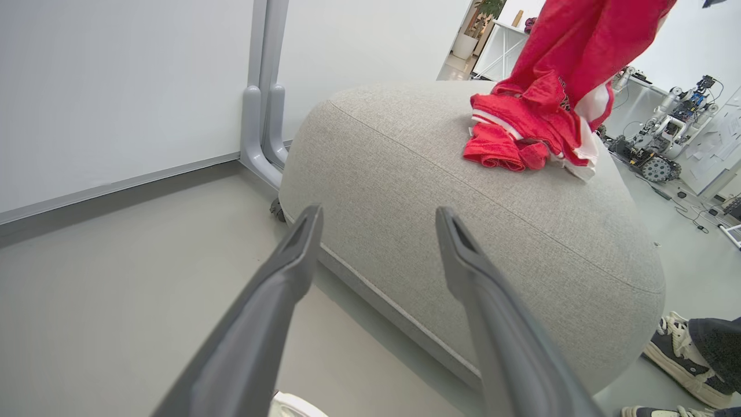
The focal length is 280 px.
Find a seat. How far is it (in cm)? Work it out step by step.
Position in the image: (434, 190)
Edges: (332, 96), (641, 352)
Size in pixels = √((641 − 332)² + (352 − 96)²) = 401 px
True size ≈ 50.8 cm
Depth = focal length × true size / size in pixels = 280 × 50.8 / 401 = 35.5 cm
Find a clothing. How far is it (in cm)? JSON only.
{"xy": [520, 133], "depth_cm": 35.5}
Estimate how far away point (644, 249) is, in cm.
32.3
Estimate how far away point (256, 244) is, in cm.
56.8
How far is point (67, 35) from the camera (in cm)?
32.9
